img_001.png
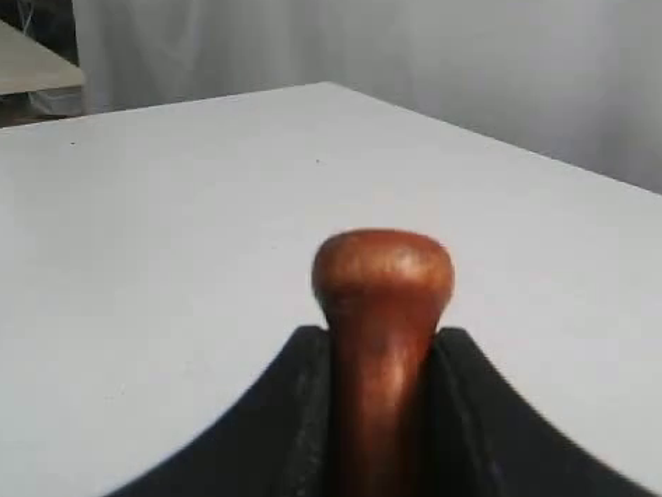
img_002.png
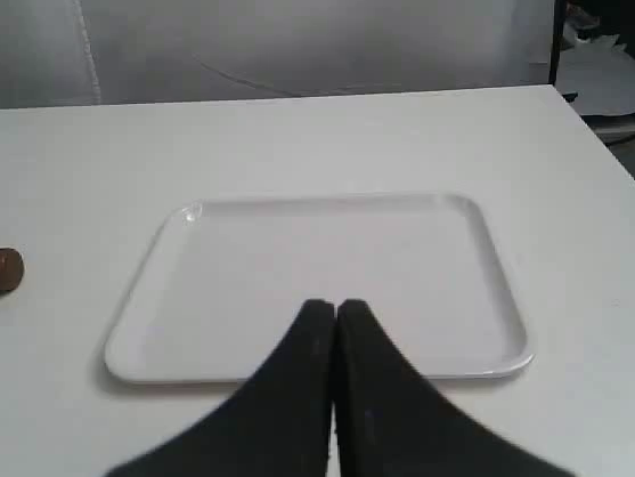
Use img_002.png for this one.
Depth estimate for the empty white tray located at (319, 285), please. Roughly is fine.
The empty white tray located at (319, 285) appears at a camera distance of 41cm.

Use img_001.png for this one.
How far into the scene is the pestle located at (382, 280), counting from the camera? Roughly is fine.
From where the picture was taken, the pestle located at (382, 280) is about 11cm away.

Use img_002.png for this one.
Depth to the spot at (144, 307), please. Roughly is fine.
Along the camera's viewing axis, the spot at (144, 307) is 40cm out.

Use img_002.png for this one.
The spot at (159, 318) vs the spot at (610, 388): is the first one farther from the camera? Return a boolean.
True

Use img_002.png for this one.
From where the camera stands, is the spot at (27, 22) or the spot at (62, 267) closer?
Between the spot at (27, 22) and the spot at (62, 267), the one that comes first in depth is the spot at (62, 267).

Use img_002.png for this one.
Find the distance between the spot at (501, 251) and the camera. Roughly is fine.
From where the picture was taken, the spot at (501, 251) is about 42cm away.

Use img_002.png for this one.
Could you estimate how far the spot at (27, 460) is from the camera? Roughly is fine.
Seen from the camera, the spot at (27, 460) lies at a depth of 31cm.

